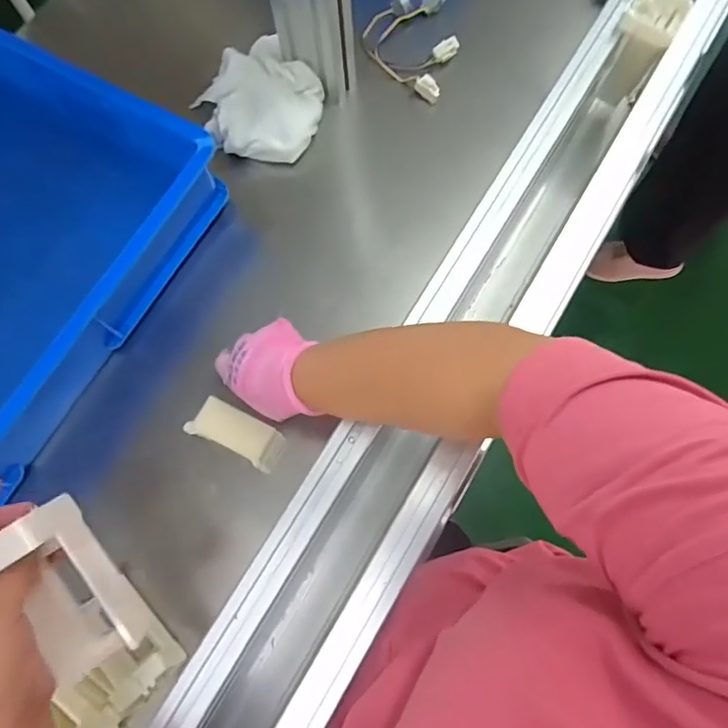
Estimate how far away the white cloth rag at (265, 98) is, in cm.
64.9
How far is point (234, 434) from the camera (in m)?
0.505
